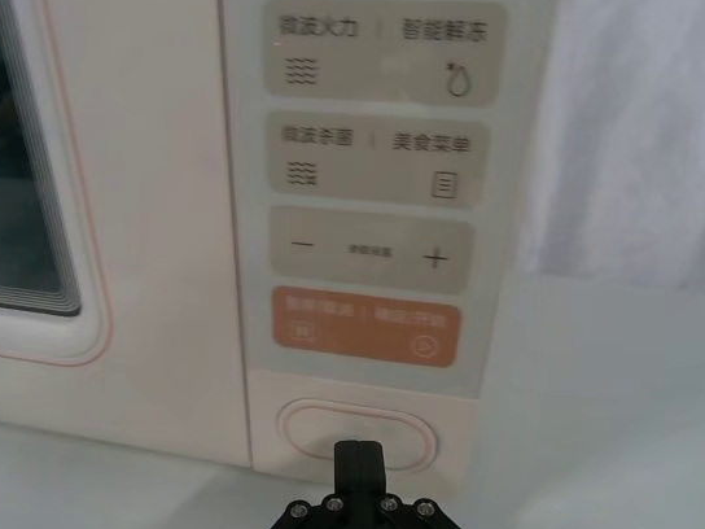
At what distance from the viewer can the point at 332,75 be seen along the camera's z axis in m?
0.13

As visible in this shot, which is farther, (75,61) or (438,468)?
(438,468)

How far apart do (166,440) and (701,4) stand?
1.461ft

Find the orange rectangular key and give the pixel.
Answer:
(366, 327)

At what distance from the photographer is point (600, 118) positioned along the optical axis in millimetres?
414

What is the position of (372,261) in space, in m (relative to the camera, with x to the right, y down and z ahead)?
(0.006, -0.001, 0.150)

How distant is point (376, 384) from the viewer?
0.557ft

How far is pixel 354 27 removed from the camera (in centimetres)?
12.5

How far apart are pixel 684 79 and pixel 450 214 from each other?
36.2 cm

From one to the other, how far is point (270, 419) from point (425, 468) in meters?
0.06

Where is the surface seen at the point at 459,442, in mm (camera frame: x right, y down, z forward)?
(37, 62, 176)

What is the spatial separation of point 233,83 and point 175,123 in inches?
0.85

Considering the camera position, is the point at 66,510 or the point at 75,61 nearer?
the point at 75,61

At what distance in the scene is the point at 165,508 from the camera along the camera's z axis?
196 mm

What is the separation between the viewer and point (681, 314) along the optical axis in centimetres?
36.9

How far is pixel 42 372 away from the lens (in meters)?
0.20

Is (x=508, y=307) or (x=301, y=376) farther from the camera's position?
(x=508, y=307)

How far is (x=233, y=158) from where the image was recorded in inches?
5.68

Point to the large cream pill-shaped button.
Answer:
(357,433)
